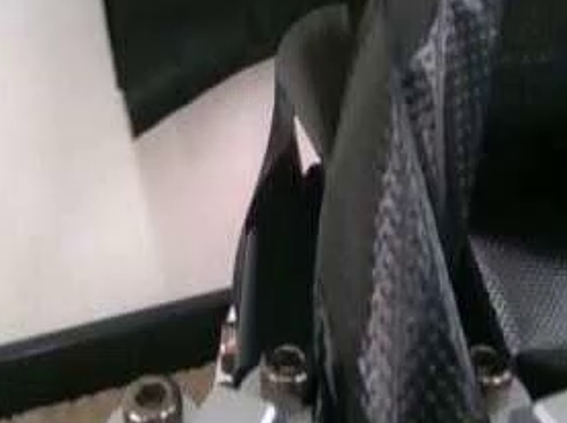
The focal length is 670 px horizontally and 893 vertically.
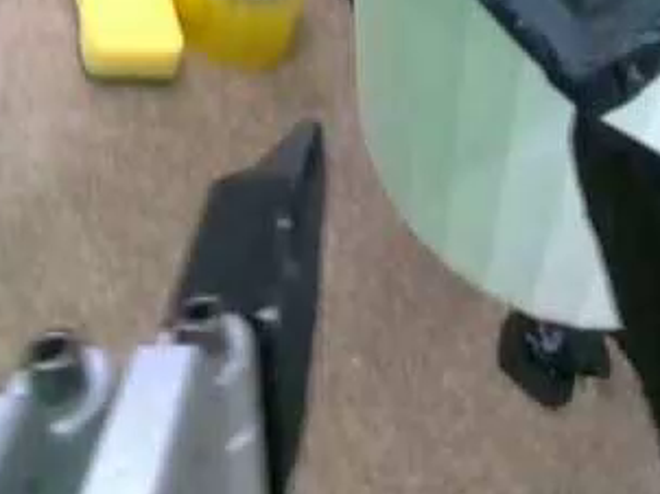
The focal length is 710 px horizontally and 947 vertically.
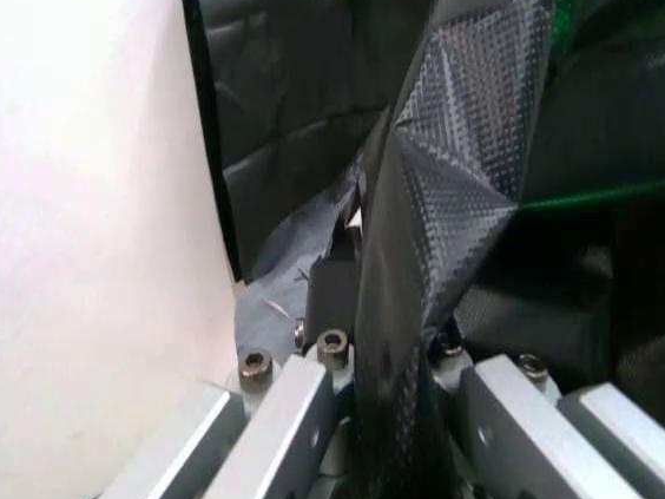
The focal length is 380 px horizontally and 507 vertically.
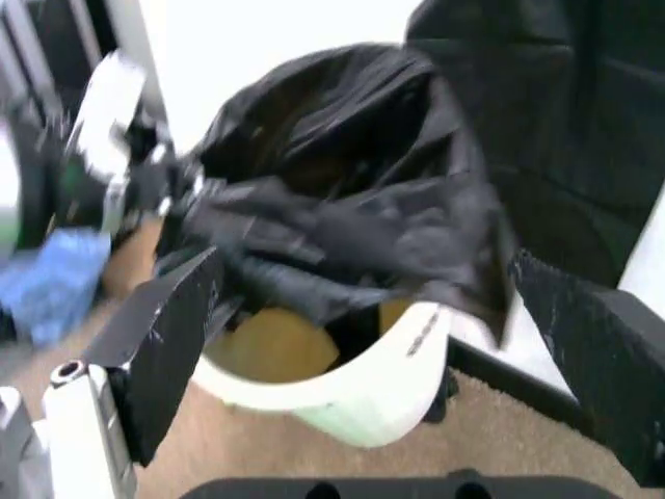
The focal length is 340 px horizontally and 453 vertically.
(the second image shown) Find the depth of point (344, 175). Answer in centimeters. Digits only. 55.7
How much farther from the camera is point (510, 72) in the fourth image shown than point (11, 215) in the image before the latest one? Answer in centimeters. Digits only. 6.2
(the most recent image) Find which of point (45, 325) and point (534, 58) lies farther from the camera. point (45, 325)
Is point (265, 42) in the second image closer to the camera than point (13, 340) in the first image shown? nope
